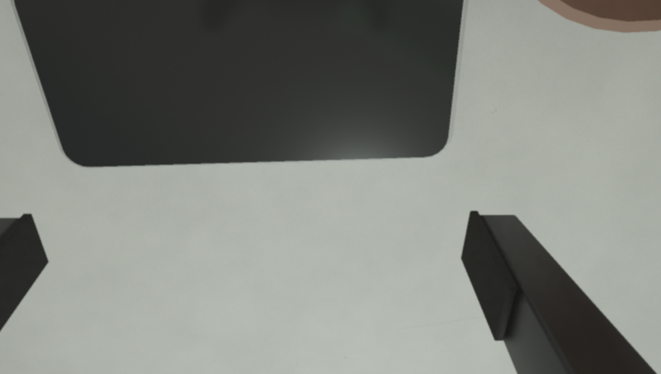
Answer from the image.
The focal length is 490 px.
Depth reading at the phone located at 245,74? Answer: About 16.5 centimeters
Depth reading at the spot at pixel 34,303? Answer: About 22.6 centimeters
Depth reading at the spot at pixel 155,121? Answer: About 17.3 centimeters
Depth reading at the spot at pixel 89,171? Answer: About 19.2 centimeters
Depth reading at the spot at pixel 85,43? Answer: About 15.9 centimeters
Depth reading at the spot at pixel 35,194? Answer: About 19.7 centimeters
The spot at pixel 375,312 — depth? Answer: About 23.3 centimeters
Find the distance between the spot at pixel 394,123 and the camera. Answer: About 17.6 centimeters
